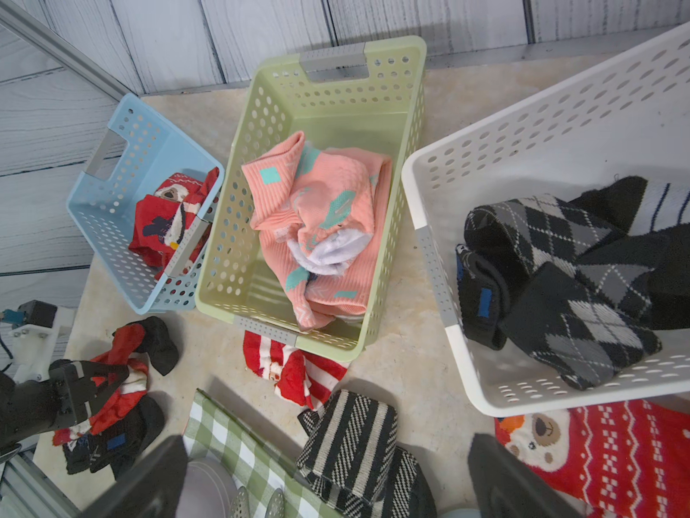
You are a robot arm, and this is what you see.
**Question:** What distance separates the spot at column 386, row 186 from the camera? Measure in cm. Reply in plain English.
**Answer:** The range from the camera to the spot at column 386, row 186 is 33.6 cm.

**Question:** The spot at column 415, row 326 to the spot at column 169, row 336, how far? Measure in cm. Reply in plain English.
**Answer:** Measured in 3D, the distance from the spot at column 415, row 326 to the spot at column 169, row 336 is 37.1 cm.

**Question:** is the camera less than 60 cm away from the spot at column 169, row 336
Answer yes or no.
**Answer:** yes

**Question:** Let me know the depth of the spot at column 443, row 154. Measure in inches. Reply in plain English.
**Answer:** The camera is separated from the spot at column 443, row 154 by 10.8 in.

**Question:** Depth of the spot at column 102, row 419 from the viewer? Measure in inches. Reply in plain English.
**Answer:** The depth of the spot at column 102, row 419 is 15.6 in.

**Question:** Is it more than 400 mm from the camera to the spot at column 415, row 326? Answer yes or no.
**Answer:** no

